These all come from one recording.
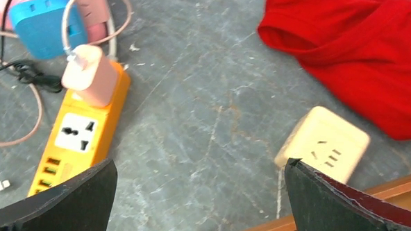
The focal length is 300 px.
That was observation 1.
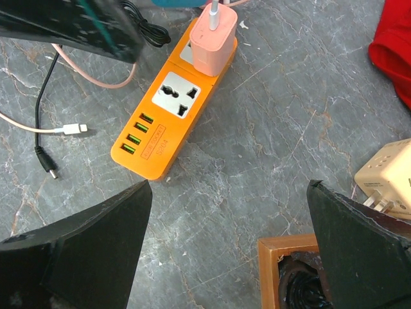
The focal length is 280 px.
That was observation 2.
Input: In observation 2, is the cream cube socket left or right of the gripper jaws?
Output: right
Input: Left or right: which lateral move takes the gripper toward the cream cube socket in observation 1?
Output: right
